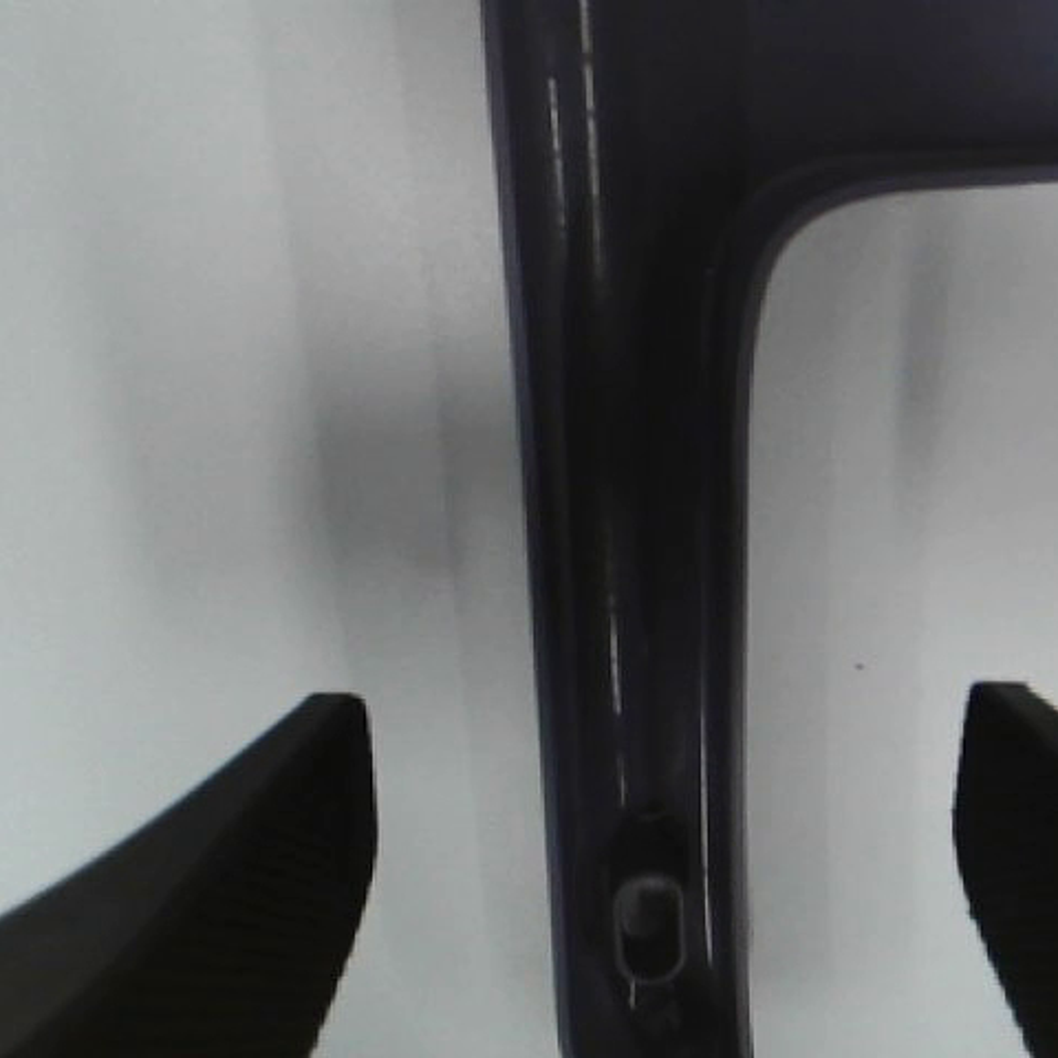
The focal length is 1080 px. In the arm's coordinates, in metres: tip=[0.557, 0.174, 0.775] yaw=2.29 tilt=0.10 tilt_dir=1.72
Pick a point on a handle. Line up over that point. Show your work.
Handle: pixel (624, 441)
Where the gripper would land: (633, 582)
Gap right in the picture ~ -0.001 m
Gap up in the picture ~ 0.021 m
Picture right, in the arm's axes = (cos(yaw), sin(yaw)) = (cos(2.29), sin(2.29)) = (-0.659, 0.752)
Picture up, in the arm's axes = (-sin(yaw), cos(yaw)) = (-0.752, -0.659)
Move = gap right * picture right + gap up * picture up = -0.001 * (-0.659, 0.752) + 0.021 * (-0.752, -0.659) = (-0.015, -0.015) m
Goal = tip + move = (0.557, 0.174) + (-0.015, -0.015) = (0.542, 0.159) m
Length of the move = sqrt((-0.015)**2 + (-0.015)**2) = 0.021 m
Lined up before moving (within 0.02 m)? 0.021 >= 0.02, so no
